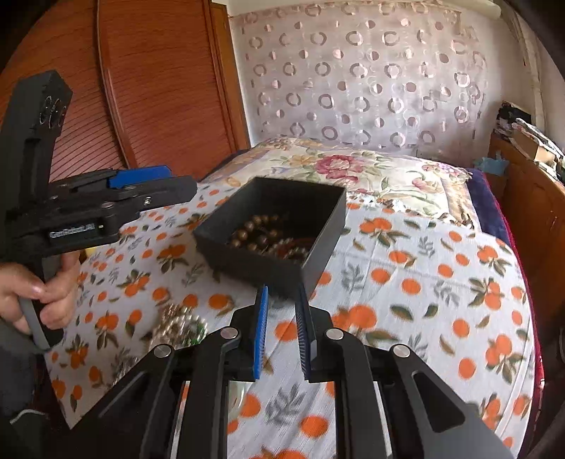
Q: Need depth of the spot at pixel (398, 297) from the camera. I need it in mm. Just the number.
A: 181
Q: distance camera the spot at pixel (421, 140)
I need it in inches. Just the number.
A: 58.9
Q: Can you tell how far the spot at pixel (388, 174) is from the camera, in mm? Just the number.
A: 929
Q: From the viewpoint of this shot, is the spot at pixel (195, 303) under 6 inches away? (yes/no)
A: no
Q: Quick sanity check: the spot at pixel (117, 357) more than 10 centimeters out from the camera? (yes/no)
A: yes
